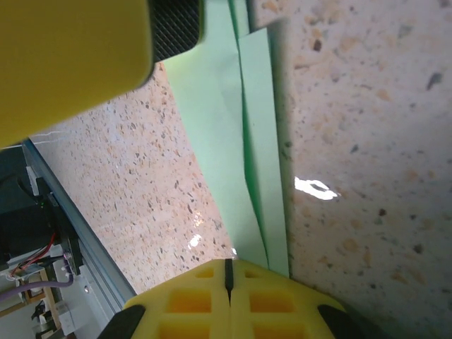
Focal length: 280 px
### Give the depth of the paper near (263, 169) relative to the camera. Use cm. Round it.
7 cm

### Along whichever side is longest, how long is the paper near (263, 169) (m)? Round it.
0.06 m

